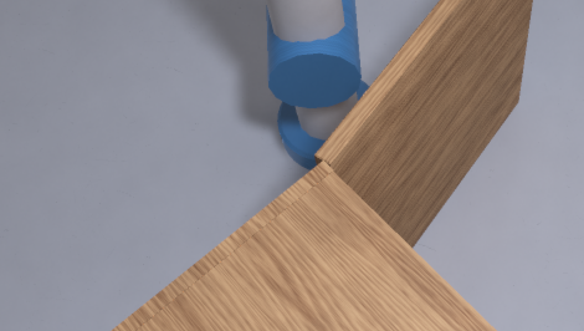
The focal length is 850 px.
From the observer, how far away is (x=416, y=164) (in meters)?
0.746

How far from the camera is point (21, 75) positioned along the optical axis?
3.516ft

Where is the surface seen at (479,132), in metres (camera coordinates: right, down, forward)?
(0.192, -0.034, 0.863)

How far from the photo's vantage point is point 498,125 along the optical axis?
91.5 centimetres

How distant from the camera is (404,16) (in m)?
1.025

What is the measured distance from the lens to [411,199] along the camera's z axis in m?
0.785

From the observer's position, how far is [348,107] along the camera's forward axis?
883 mm

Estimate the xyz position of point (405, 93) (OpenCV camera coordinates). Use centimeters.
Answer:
(8.6, -5.4, 63.9)

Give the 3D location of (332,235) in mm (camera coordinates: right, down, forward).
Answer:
(27, 46, 559)

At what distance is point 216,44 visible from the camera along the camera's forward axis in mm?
1049

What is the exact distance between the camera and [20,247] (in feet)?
3.122

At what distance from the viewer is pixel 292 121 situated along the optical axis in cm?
93.4
